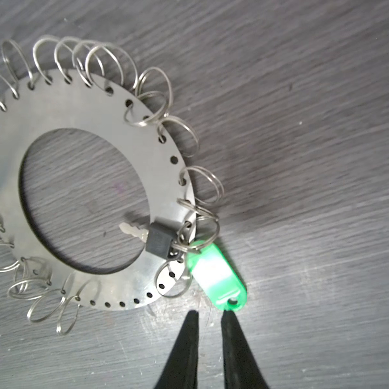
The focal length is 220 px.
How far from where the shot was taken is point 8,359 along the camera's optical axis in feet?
0.657

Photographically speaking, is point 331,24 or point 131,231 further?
point 131,231

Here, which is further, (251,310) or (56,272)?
(56,272)

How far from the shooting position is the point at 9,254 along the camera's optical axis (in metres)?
0.168

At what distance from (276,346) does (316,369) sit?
0.028 meters

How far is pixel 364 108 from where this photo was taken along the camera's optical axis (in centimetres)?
9.2

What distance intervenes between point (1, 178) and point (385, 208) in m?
0.222

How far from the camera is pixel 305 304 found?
12.1 cm

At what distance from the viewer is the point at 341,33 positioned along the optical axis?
0.088 metres

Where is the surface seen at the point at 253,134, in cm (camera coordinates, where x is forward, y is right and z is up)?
(10.6, 3.0, 2.8)

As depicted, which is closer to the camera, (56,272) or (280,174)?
(280,174)

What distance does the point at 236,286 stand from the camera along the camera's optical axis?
0.123 metres

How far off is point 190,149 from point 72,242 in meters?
0.100

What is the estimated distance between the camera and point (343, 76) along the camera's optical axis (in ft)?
0.298

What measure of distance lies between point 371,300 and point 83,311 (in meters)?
0.186

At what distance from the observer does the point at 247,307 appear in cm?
13.0

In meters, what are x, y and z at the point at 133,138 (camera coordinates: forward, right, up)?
(0.122, -0.032, 0.028)
